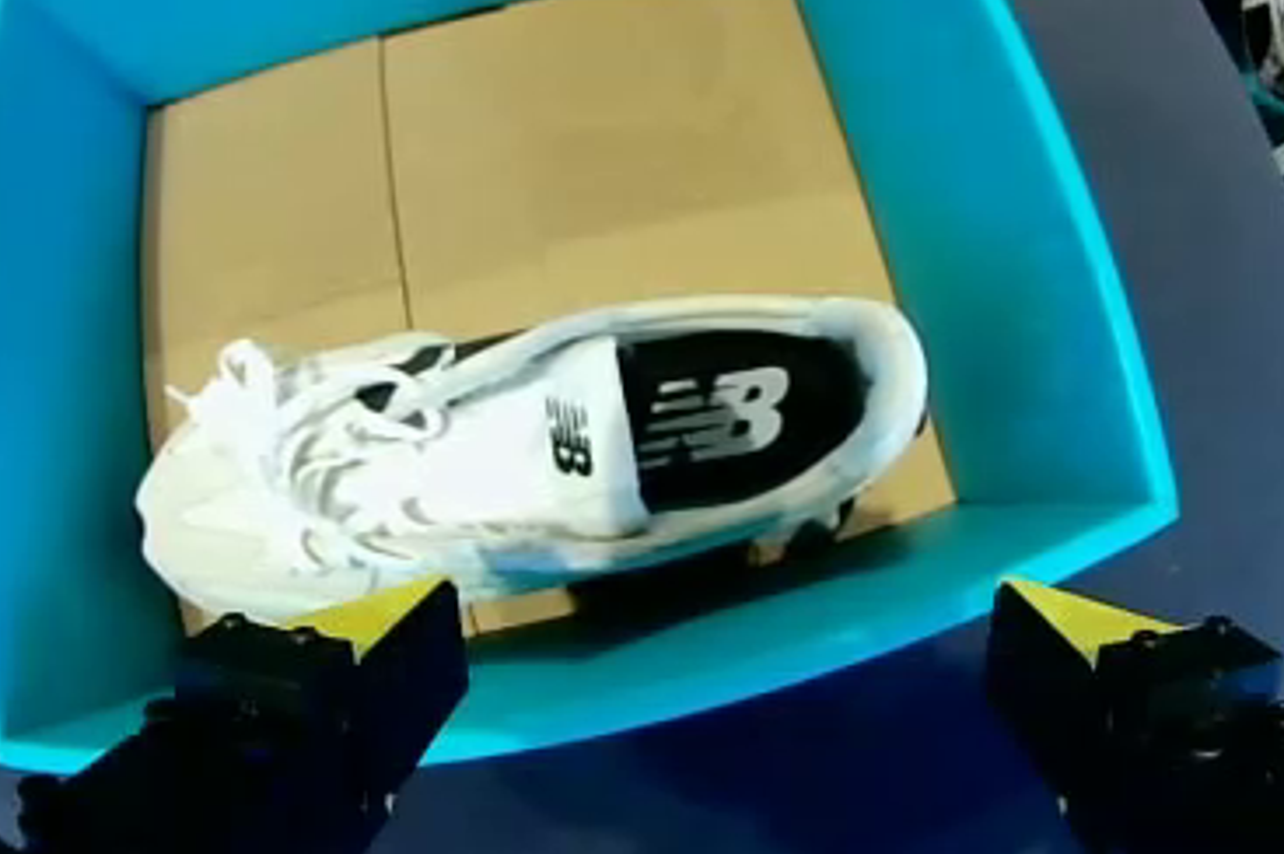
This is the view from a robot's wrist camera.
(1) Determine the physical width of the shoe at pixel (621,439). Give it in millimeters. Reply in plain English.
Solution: A grasp on the shoe at pixel (621,439) requires a jaw opening of about 70 mm.
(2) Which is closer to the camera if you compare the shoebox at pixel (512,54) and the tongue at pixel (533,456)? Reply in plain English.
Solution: The shoebox at pixel (512,54) and the tongue at pixel (533,456) differ in depth, and the closer of them is the tongue.
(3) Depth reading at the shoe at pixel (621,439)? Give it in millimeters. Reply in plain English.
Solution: The shoe at pixel (621,439) sits 187 mm from the camera.
